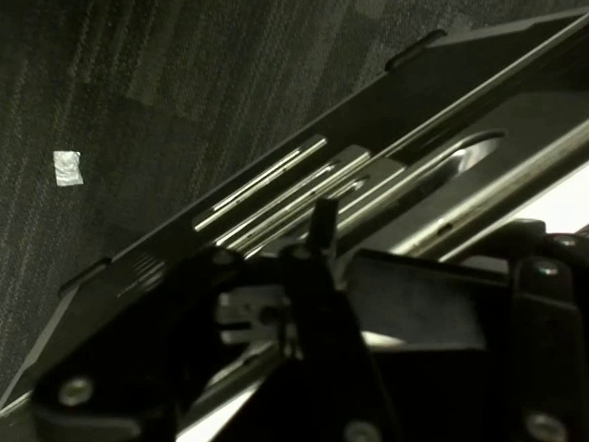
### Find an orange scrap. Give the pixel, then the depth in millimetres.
I can't find the orange scrap in this picture.

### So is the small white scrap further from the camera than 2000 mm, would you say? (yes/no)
No

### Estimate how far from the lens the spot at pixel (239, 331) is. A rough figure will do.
Its depth is about 122 mm.

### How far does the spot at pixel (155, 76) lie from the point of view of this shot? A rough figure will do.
About 981 mm.

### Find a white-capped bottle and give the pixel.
I can't spot any white-capped bottle.

